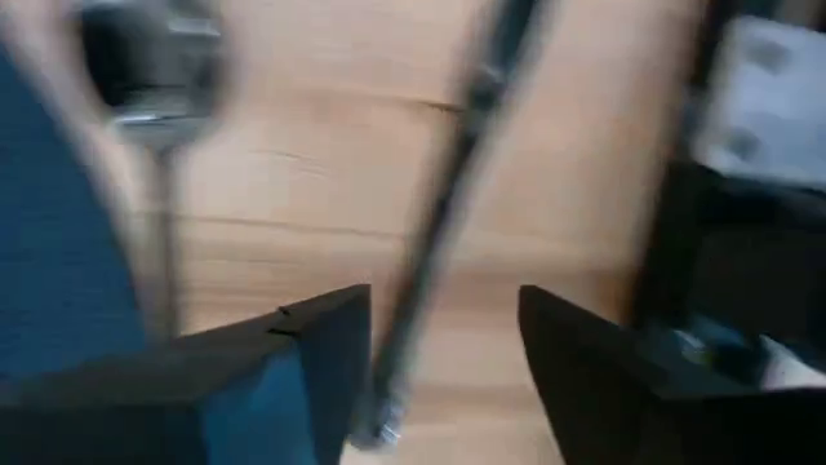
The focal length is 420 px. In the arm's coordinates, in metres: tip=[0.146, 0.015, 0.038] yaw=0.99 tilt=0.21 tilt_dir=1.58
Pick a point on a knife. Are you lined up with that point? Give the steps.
Knife: pixel (439, 239)
Spot straight below the gripper: (412, 247)
Gap right in the picture ~ 0.011 m
Gap up in the picture ~ 0.003 m
Picture right, in the arm's axes = (cos(yaw), sin(yaw)) = (cos(0.99), sin(0.99)) = (0.549, 0.836)
Picture up, in the arm's axes = (-sin(yaw), cos(yaw)) = (-0.836, 0.549)
Move = gap right * picture right + gap up * picture up = 0.011 * (0.549, 0.836) + 0.003 * (-0.836, 0.549) = (0.004, 0.011) m
New position = tip + move = (0.146, 0.015) + (0.004, 0.011) = (0.150, 0.026) m
Length of the move = sqrt(0.004**2 + 0.011**2) = 0.012 m
Lined up (within 0.02 m)? 0.012 < 0.02, so yes
